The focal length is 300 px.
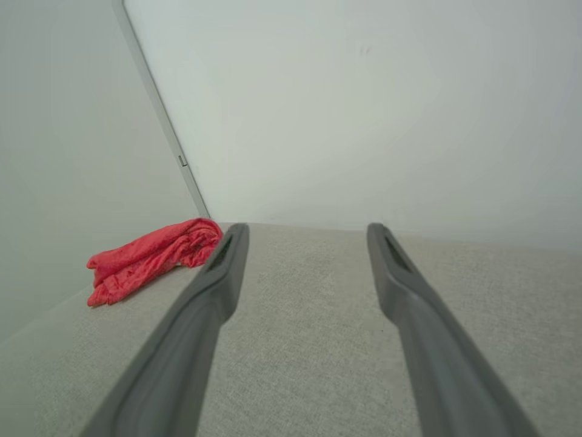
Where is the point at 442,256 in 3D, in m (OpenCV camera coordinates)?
(0.179, 0.045, 0.341)

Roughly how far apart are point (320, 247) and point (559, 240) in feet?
1.255

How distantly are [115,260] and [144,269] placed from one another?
0.045 meters

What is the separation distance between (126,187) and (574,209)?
0.974m

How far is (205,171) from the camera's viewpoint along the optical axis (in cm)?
92.9

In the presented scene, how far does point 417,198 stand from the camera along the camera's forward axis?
0.556 m

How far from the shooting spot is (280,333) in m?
0.283

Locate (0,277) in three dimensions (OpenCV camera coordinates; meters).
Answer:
(-0.630, 0.127, 0.645)

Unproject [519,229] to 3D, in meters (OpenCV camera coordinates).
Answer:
(0.379, 0.018, 0.469)

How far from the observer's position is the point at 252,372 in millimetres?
251

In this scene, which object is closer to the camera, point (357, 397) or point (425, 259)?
point (357, 397)

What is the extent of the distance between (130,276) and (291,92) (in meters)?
0.459

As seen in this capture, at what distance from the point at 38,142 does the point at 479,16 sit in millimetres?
889

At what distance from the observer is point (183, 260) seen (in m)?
0.464

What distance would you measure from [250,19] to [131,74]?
1.342 ft

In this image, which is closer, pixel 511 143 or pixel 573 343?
pixel 573 343

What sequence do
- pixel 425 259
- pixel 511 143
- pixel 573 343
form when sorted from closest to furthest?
1. pixel 573 343
2. pixel 425 259
3. pixel 511 143

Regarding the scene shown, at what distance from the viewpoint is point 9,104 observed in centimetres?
63.1

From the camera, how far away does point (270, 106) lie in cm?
67.1

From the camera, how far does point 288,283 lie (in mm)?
357

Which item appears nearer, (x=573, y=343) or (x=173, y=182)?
(x=573, y=343)

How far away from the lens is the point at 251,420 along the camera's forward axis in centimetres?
21.5

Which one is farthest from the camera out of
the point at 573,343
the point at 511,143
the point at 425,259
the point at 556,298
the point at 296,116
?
the point at 296,116
